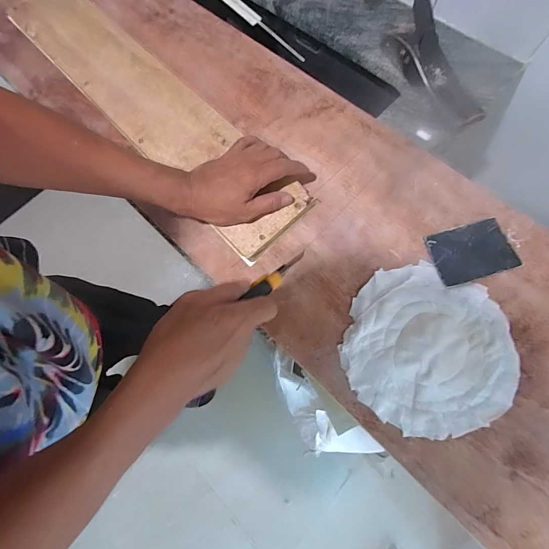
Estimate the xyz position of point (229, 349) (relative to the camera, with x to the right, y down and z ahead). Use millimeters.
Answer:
(-40, 64, 288)

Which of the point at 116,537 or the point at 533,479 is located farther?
the point at 116,537

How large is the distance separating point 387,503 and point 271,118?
1210mm

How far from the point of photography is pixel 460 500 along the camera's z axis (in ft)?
1.11

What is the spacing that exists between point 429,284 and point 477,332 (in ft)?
0.23

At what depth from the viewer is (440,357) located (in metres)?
0.36

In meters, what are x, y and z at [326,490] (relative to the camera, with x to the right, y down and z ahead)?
(0.172, 0.715, 1.142)

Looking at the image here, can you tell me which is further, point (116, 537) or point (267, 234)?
point (116, 537)

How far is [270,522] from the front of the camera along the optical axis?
44.18 inches

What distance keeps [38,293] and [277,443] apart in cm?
104.8

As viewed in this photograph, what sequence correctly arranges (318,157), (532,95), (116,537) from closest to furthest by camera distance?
(318,157)
(532,95)
(116,537)

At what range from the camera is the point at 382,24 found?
0.53 meters

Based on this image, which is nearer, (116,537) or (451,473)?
(451,473)

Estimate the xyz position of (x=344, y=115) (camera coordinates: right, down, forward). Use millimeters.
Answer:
(103, -239, 468)

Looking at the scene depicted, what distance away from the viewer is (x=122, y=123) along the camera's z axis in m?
0.45

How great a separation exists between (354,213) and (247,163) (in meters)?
0.15

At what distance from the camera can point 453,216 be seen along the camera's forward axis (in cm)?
41.8

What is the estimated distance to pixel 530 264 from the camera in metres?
0.40

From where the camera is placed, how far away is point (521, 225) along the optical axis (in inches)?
16.04

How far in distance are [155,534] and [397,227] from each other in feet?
4.14

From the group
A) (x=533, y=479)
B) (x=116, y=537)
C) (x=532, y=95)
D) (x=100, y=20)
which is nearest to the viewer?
(x=533, y=479)

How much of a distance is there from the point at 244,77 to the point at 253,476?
1.21 metres

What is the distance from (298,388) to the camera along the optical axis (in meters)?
0.60
